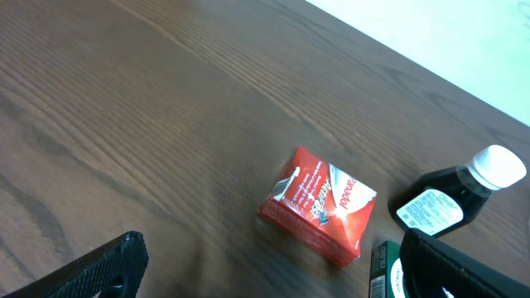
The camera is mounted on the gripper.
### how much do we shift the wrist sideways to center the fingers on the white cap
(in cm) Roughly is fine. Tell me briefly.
Around 17 centimetres right.

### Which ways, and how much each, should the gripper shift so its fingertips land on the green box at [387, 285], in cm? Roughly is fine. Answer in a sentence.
Move the gripper 9 centimetres right, 11 centimetres down and 7 centimetres forward.

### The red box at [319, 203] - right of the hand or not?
Yep.

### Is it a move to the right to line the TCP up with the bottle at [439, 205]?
Yep.

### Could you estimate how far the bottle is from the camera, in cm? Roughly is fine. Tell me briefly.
Maybe 23 centimetres.

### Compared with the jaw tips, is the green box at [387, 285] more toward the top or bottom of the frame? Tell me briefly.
The green box at [387, 285] is closer to the bottom edge than the jaw tips.

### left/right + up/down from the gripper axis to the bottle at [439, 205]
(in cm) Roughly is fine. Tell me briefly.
The gripper should go 15 centimetres right and 7 centimetres down.

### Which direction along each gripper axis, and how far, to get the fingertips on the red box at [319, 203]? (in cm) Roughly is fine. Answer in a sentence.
It's 4 centimetres right, 6 centimetres down and 11 centimetres forward in the gripper's frame.

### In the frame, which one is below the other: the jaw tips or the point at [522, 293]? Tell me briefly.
The point at [522, 293] appears below the jaw tips in the frame.

